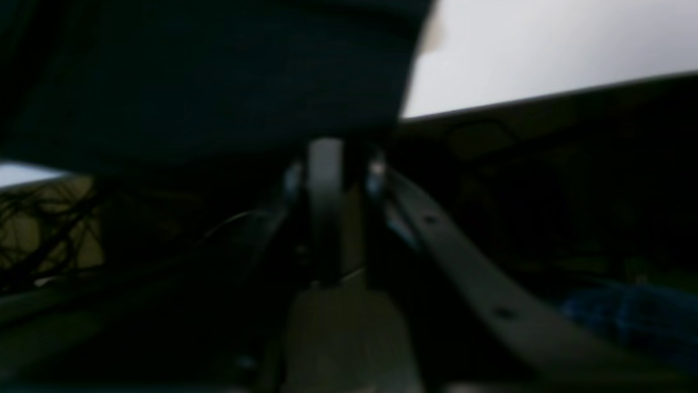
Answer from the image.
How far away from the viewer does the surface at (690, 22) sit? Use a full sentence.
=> In this image, the depth of the surface at (690, 22) is roughly 20.4 cm.
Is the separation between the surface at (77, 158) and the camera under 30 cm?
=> yes
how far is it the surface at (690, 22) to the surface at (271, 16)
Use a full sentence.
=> The 3D distance between the surface at (690, 22) and the surface at (271, 16) comes to 24.4 cm.
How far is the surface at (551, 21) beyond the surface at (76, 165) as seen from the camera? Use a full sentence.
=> Relative to the camera, the surface at (551, 21) is deeper than the surface at (76, 165) by 3.0 cm.
